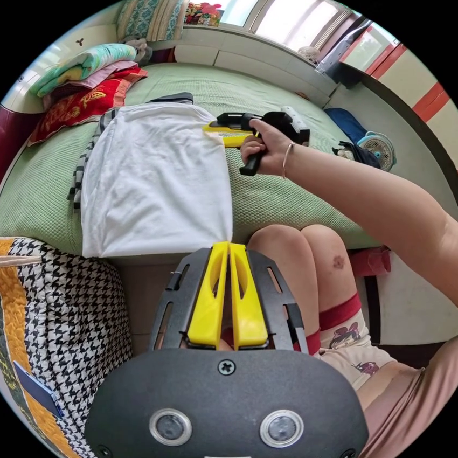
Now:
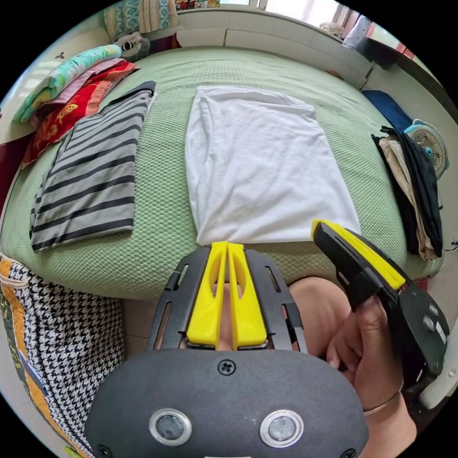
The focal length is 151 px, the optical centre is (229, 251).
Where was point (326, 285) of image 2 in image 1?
[322, 227]
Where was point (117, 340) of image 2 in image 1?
[126, 340]
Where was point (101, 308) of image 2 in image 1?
[115, 299]
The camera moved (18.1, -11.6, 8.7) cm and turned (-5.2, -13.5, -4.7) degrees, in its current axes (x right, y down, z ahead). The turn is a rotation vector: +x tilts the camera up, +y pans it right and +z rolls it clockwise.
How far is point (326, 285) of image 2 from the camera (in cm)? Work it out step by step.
In image 1: (322, 227)
Lens distortion: too large to triangulate
Depth ≈ 18.4 cm
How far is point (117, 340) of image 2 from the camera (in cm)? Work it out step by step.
In image 1: (126, 340)
Lens distortion: too large to triangulate
Depth ≈ 49.2 cm
